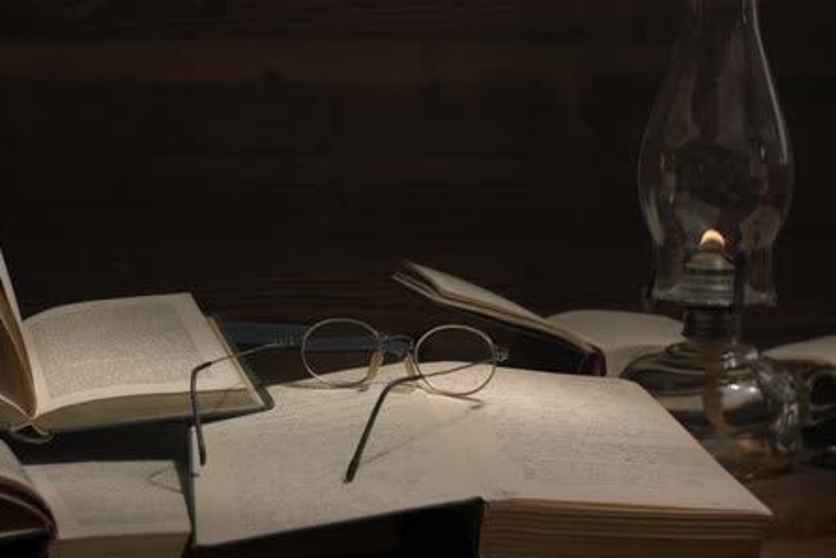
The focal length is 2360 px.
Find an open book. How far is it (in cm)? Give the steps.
Pixel: (490, 463)
Opposite edges: (193, 463), (765, 508)
Span in the image = √((765 − 193)² + (508 − 463)²) = 574 px
Real span ≈ 28.9 cm
Depth = focal length × real span ÷ span in the image = 2360 × 28.9 ÷ 574 = 118.8 cm
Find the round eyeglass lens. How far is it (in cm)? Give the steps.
Pixel: (455, 360)
Opposite edges: (416, 352), (494, 366)
Span in the image = √((494 − 416)² + (366 − 352)²) = 79 px
Real span ≈ 4.9 cm
Depth = focal length × real span ÷ span in the image = 2360 × 4.9 ÷ 79 = 146.4 cm
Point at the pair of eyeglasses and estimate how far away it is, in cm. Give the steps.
Pixel: (365, 360)
Opposite edges: (189, 382), (504, 352)
Span in the image = √((504 − 189)² + (382 − 352)²) = 316 px
Real span ≈ 19.4 cm
Depth = focal length × real span ÷ span in the image = 2360 × 19.4 ÷ 316 = 144.9 cm
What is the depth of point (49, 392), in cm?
130.0
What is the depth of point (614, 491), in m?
1.172
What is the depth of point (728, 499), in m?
1.174
